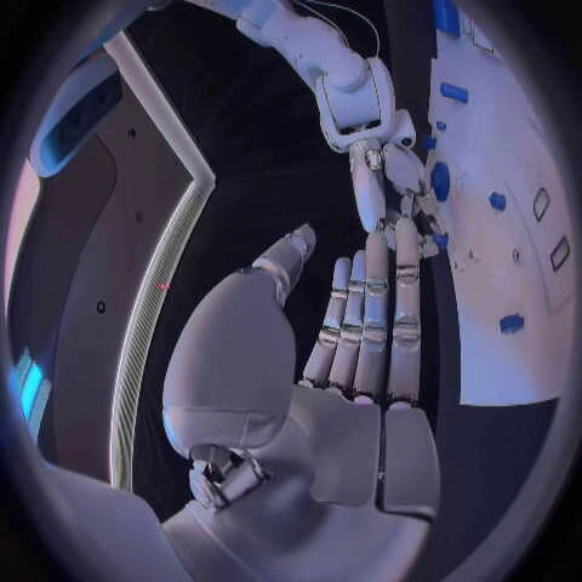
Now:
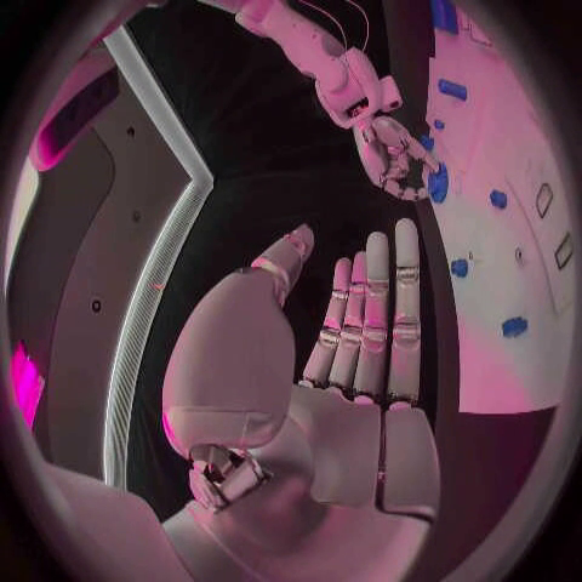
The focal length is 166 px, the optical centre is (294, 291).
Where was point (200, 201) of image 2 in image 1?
[202, 201]
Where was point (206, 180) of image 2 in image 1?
[208, 179]
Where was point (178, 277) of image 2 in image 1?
[181, 276]
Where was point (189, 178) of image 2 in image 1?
[191, 178]
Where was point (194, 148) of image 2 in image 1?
[195, 148]
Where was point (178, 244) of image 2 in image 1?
[181, 244]
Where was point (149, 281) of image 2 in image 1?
[152, 282]
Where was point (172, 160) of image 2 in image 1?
[174, 161]
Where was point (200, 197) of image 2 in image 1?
[202, 196]
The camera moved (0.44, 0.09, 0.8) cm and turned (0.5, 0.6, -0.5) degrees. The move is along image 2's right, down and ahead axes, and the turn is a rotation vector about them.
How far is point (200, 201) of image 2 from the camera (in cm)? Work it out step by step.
Match in image 1: (202, 201)
Lens distortion: too large to triangulate
Estimated depth: about 126.6 cm
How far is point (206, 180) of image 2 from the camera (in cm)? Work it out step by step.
Match in image 1: (208, 179)
Lens distortion: too large to triangulate
Estimated depth: about 125.4 cm
